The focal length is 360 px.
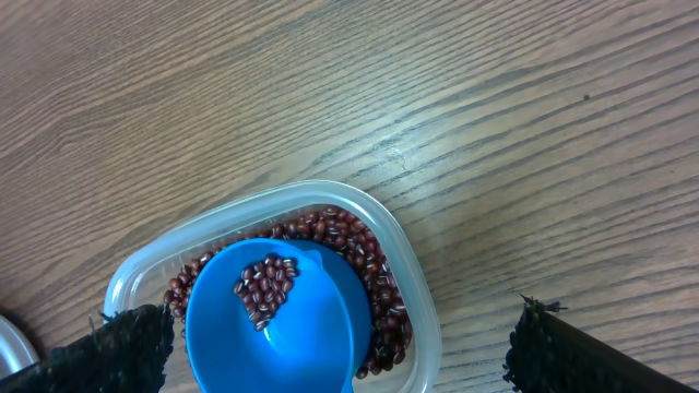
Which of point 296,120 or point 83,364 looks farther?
point 296,120

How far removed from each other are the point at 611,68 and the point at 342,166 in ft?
0.52

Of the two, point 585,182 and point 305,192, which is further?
point 585,182

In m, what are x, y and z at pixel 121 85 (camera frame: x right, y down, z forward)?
(-0.167, -0.081, 0.261)

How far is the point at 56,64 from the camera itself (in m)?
0.27

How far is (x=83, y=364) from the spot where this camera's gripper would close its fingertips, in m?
0.06

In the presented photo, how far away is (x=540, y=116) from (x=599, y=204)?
0.06 meters

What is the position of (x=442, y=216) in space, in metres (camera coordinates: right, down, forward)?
(0.058, 0.013, 0.212)

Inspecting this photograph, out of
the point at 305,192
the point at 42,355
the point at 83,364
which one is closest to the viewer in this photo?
the point at 83,364

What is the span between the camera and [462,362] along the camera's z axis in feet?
0.69

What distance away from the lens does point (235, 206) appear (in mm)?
159

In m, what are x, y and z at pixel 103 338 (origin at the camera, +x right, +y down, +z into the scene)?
(-0.049, 0.029, 0.070)

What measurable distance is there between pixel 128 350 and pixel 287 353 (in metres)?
0.14

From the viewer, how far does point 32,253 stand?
0.28 m

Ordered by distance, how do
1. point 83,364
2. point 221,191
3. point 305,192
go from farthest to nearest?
point 221,191
point 305,192
point 83,364

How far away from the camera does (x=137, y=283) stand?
0.18 m

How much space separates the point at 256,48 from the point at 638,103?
8.97 inches

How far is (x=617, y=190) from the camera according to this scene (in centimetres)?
19.1

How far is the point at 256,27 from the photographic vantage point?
23.6 centimetres

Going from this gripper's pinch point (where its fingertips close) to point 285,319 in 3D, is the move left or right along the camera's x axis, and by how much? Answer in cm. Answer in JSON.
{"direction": "left", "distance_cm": 3.5}

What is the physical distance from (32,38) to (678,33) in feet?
1.43

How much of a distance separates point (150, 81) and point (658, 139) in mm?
320

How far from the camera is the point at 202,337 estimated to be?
0.17 meters

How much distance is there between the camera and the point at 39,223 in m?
0.28

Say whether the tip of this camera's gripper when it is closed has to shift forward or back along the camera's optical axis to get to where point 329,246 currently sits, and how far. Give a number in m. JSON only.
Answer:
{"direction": "forward", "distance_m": 0.097}

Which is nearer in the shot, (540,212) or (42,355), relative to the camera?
(540,212)

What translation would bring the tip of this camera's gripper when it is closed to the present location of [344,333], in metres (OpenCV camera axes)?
(-0.001, 0.040, 0.097)
